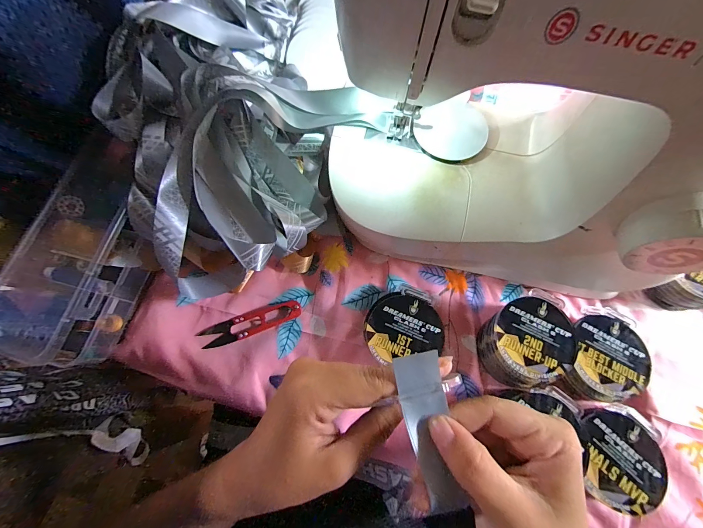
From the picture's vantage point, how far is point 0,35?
0.238 meters

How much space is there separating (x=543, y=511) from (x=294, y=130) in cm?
35.3

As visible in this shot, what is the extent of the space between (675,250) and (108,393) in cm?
53.1

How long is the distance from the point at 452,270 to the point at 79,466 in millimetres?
444

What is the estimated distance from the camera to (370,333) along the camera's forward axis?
0.995 feet

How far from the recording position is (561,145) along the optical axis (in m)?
0.282

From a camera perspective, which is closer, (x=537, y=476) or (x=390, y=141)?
(x=537, y=476)

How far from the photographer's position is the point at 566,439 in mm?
168

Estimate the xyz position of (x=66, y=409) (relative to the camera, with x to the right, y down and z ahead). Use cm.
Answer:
(-26.5, 13.5, 29.1)

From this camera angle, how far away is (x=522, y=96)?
42.2cm

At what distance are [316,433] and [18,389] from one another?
262mm

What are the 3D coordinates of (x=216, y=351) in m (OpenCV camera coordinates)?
(-0.138, 0.089, 0.321)

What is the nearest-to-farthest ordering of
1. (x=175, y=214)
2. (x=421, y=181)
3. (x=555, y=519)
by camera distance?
(x=555, y=519)
(x=175, y=214)
(x=421, y=181)

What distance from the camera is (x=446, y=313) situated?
13.37 inches

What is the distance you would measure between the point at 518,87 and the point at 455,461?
47.4cm

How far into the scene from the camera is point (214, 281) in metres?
0.315

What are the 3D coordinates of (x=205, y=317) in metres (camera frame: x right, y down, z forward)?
(-0.154, 0.057, 0.329)

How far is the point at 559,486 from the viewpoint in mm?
161

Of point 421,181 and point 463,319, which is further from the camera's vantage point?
point 463,319

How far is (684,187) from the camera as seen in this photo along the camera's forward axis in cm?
21.5

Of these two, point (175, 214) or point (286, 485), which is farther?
point (175, 214)

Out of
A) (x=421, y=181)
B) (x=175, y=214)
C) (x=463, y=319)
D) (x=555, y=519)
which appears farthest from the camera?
(x=463, y=319)

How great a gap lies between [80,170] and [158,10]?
17.4 cm
